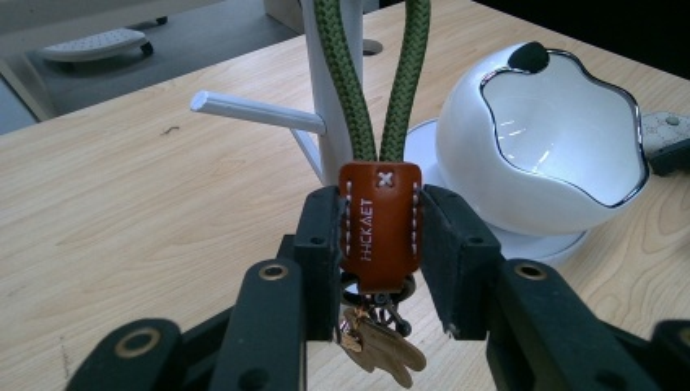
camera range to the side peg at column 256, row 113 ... 11.9 cm
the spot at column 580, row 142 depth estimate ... 26.1 cm
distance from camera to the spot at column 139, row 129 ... 35.9 cm
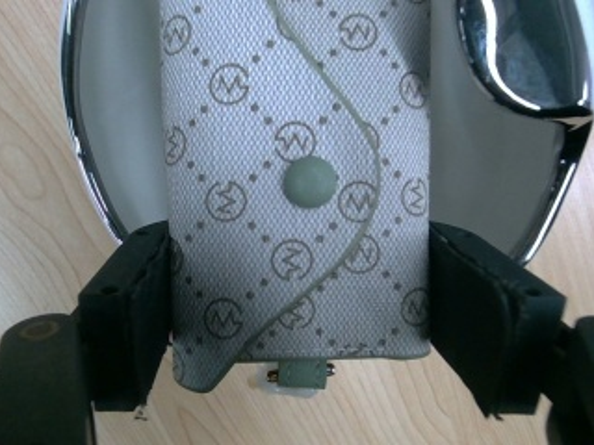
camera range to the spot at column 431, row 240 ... 9.0 cm
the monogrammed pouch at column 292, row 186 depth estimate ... 8.1 cm
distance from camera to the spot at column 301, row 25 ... 7.9 cm
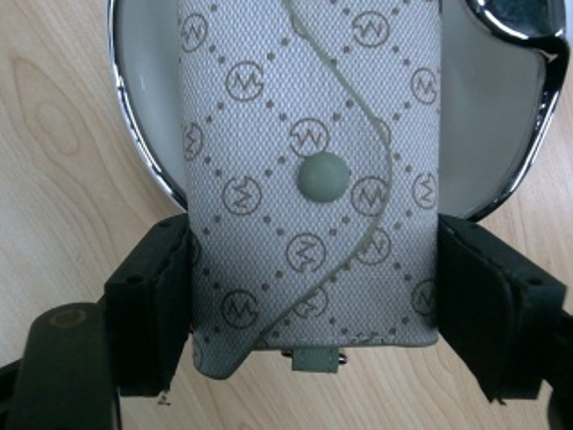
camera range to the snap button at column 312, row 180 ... 7.9 cm
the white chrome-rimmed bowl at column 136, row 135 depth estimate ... 11.7 cm
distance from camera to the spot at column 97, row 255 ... 18.4 cm
